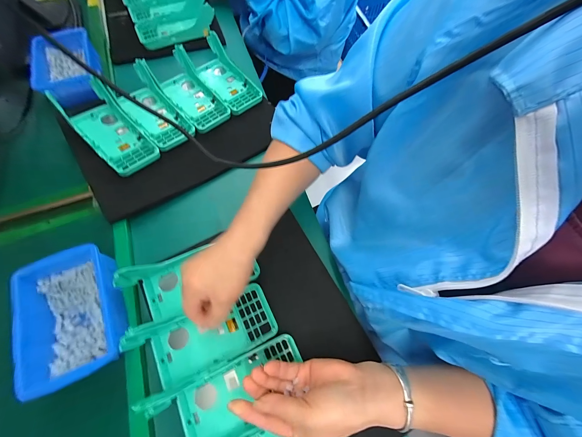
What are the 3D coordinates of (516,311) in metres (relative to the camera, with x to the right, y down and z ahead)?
(0.141, 0.058, 0.154)

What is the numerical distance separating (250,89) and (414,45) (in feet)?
1.21

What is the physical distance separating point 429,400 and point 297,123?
1.077ft

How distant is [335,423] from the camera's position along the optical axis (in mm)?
231

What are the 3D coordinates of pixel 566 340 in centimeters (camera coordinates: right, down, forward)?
(16.4, 7.2, 14.7)

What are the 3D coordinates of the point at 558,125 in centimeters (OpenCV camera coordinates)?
(13.6, -4.7, 12.6)

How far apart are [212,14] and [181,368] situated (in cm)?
67.9

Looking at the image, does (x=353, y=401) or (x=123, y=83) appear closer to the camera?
(x=353, y=401)

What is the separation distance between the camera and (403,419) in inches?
9.64

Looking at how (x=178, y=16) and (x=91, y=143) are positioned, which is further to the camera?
(x=178, y=16)

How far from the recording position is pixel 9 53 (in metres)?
0.45

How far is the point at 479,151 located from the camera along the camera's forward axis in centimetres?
18.5

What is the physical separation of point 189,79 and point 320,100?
1.221 ft

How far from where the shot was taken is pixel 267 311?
0.34 m

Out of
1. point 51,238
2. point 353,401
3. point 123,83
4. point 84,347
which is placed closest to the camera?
point 353,401

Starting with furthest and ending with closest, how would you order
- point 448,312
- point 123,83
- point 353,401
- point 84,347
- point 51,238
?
point 123,83
point 51,238
point 84,347
point 353,401
point 448,312

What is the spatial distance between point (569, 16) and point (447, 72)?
0.05 meters

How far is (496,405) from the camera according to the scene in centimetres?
24.9

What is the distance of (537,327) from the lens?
14.8cm

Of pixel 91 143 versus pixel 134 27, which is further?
pixel 134 27

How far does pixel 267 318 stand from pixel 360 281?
0.458 feet

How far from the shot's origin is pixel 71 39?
48.3 cm

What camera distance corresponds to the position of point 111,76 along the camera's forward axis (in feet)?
1.77
